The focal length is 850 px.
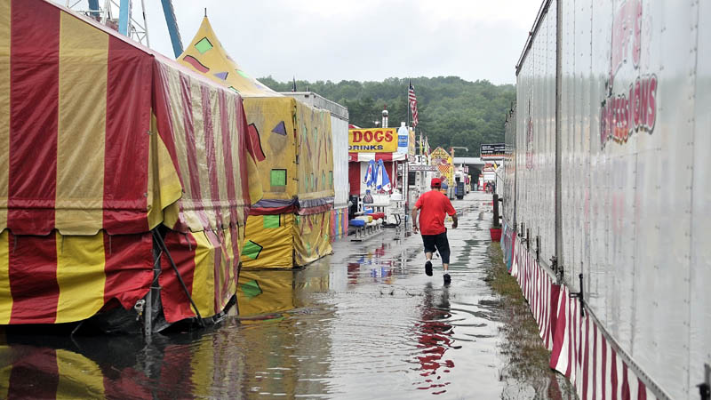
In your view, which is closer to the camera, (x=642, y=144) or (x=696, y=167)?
(x=696, y=167)

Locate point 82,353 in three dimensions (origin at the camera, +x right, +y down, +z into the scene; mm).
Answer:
(-2758, 1547, 8578)

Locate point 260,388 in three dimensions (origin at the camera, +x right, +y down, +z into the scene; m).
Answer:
(-0.81, 1.61, 7.29)

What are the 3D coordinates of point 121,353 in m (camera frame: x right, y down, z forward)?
(-2.38, 1.56, 8.63)

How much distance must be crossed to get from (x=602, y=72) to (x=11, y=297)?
7020 millimetres

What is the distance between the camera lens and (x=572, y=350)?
275 inches

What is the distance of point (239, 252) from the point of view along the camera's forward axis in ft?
41.7

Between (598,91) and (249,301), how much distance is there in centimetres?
838

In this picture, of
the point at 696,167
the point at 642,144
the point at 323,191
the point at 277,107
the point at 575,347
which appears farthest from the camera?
the point at 323,191

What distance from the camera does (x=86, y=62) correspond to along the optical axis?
30.9 feet

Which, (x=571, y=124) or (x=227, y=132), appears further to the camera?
(x=227, y=132)

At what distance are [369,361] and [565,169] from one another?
8.92 feet

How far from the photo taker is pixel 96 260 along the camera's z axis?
374 inches

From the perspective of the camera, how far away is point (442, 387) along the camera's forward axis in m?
7.42

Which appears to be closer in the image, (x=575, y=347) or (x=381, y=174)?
(x=575, y=347)

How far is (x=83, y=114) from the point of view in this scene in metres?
9.45

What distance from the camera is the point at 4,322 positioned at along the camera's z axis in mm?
9320

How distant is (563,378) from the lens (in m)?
7.50

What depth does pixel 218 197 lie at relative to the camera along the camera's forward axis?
11.5 m

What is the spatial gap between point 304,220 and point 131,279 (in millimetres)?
9024

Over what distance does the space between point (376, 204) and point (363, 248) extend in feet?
25.3

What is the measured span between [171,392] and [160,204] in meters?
2.97

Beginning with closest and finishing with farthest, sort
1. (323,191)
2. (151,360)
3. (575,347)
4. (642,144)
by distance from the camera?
(642,144) → (575,347) → (151,360) → (323,191)
